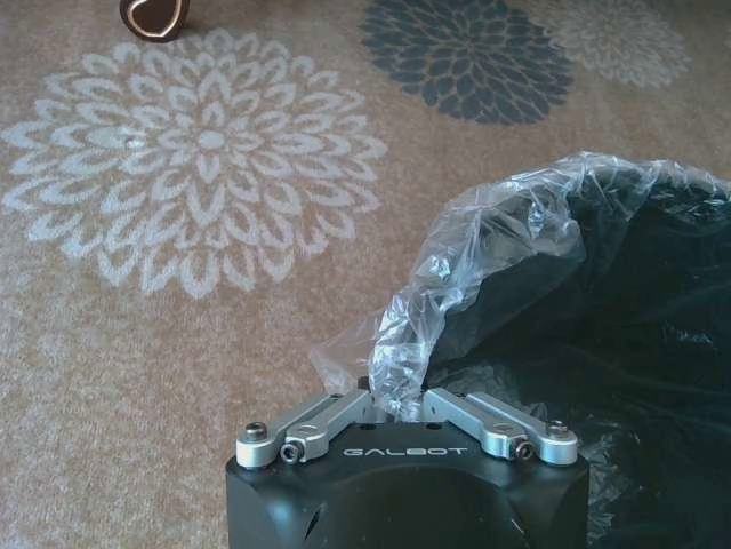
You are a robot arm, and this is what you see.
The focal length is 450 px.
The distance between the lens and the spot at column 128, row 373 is 42 cm.
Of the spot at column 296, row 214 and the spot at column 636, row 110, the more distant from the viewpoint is the spot at column 636, row 110.
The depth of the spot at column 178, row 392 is 42 cm.
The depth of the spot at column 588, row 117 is 73 cm.
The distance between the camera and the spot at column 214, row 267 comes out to 49 cm.
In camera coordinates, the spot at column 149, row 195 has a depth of 51 cm.
